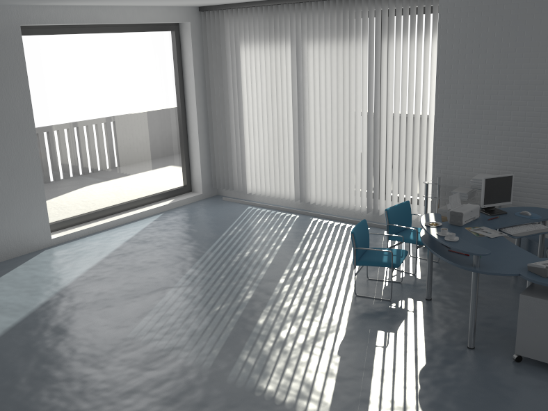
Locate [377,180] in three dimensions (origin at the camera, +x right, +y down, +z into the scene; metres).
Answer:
(1.47, -0.35, 8.87)

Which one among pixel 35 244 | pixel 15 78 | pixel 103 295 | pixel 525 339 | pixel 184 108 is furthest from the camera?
pixel 184 108

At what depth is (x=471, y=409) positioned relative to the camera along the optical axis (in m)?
4.51

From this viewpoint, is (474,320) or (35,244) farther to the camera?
(35,244)

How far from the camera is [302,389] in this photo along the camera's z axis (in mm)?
4841

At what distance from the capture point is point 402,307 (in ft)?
20.5

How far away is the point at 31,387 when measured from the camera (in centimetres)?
498

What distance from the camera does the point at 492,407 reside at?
4.54m

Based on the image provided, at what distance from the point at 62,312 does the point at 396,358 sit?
3.46 meters

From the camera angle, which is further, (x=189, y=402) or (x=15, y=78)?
(x=15, y=78)

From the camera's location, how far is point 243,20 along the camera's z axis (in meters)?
9.74

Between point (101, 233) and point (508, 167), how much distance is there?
5651 millimetres

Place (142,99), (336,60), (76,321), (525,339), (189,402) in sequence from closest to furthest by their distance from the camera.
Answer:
1. (189,402)
2. (525,339)
3. (76,321)
4. (336,60)
5. (142,99)

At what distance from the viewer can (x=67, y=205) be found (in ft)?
29.7

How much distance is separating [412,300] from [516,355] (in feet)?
4.63

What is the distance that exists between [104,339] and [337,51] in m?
5.16

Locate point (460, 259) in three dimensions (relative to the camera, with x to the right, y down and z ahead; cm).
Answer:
(161, 47, 537)

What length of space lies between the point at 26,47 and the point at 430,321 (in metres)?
6.26

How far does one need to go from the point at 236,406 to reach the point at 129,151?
6066 mm

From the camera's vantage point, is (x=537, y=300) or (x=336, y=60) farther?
(x=336, y=60)

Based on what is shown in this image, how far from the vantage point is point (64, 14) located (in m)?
8.26

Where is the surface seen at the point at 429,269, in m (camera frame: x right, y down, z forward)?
(1.58, 0.65, 6.30)

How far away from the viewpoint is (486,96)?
752 cm
